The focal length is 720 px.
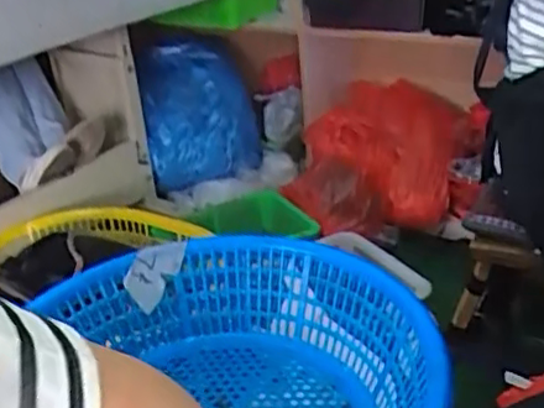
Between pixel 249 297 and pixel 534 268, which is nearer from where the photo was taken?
pixel 249 297

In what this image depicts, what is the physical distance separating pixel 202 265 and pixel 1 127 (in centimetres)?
89.0

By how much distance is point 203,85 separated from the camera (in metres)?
1.719

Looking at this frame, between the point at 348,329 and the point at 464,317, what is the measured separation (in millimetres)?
400

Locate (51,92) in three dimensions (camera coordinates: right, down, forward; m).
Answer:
(-0.526, -0.267, 1.709)

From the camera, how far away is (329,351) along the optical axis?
0.920 metres

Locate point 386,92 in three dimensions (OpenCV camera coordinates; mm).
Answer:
(251, -245, 1566)

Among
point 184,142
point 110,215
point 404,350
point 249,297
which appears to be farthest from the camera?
point 184,142

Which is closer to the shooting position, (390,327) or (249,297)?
(390,327)

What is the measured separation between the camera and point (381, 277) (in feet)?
2.845

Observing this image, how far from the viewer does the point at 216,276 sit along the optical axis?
966mm

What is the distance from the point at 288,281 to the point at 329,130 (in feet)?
2.741

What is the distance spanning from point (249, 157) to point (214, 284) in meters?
0.813

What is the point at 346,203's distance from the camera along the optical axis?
5.352 ft

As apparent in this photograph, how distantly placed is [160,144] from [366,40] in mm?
592

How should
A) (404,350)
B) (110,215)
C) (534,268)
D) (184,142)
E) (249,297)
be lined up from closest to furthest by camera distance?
(404,350) → (249,297) → (534,268) → (110,215) → (184,142)

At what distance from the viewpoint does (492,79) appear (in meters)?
1.153

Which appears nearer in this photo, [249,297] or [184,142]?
[249,297]

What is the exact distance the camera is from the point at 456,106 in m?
1.526

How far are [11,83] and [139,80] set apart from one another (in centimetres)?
29.3

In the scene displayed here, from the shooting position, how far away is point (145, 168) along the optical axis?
1.758 m

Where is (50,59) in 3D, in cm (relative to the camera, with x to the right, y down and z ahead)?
(-54.0, -35.1, 174.4)

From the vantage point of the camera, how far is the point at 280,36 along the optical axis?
1636mm
